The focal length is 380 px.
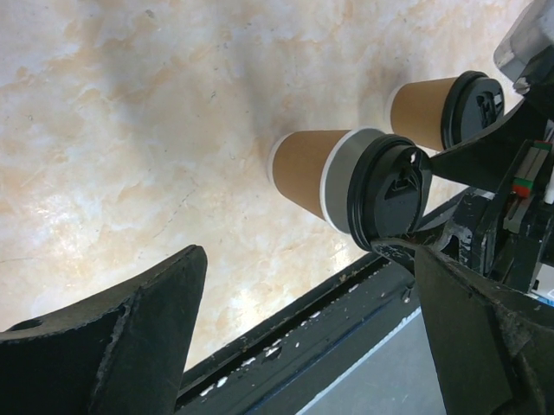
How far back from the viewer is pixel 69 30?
0.24 metres

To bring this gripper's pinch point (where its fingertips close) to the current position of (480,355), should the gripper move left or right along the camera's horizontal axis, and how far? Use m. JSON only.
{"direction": "right", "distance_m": 0.036}

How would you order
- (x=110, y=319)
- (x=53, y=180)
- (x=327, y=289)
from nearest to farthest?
(x=110, y=319) < (x=53, y=180) < (x=327, y=289)

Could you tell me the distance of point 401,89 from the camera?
1.338ft

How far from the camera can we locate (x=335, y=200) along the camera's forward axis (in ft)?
0.86

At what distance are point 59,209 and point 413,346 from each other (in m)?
0.54

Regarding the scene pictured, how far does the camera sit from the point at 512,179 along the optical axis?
0.497 ft

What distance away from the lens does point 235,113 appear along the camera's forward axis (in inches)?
12.42

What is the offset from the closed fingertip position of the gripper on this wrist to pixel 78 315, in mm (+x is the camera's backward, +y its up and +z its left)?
(65, -4, 55)

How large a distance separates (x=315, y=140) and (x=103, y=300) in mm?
230

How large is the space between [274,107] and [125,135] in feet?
0.42

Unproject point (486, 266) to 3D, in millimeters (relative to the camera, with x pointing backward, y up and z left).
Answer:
(-160, -27, -94)

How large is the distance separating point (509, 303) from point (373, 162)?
0.572 feet

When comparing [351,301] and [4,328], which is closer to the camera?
[4,328]

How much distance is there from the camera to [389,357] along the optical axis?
0.55m

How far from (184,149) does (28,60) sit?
10.9cm

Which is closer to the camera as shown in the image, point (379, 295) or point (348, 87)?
point (348, 87)

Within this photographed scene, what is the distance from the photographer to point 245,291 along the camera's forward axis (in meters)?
0.37

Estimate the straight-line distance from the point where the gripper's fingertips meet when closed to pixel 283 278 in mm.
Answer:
252

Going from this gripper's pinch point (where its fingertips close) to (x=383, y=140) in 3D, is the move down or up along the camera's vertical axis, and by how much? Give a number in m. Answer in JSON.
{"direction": "up", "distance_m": 0.066}

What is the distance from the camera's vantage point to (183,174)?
30.4 centimetres

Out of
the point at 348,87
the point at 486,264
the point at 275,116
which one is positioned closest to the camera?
the point at 486,264

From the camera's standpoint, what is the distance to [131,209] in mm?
288

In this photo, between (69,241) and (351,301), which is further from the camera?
(351,301)

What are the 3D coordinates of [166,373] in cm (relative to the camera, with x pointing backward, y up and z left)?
(-11.3, -4.9, 3.2)

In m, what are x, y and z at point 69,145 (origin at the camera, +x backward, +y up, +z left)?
(-0.255, 0.041, 0.135)

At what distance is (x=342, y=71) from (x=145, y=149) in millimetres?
205
